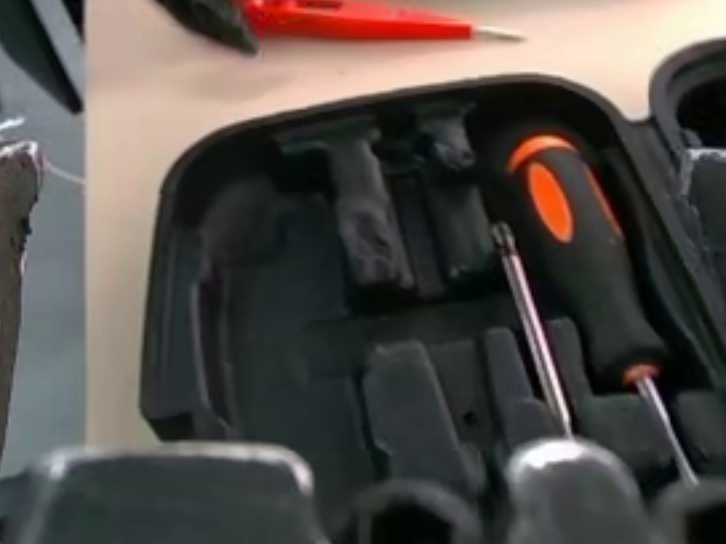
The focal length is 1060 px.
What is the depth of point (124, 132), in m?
0.38
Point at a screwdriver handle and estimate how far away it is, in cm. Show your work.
Position in the image: (569, 238)
Edge pixels: (538, 273), (619, 233)
Size in the image = sqrt((619 - 538)^2 + (273 - 233)^2) = 90 px
Physical size ≈ 2.4 cm
Distance from the camera = focal length * physical size / size in the image = 1060 * 2.4 / 90 = 28.3 cm
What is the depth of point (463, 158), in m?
0.32
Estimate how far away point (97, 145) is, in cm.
37.9
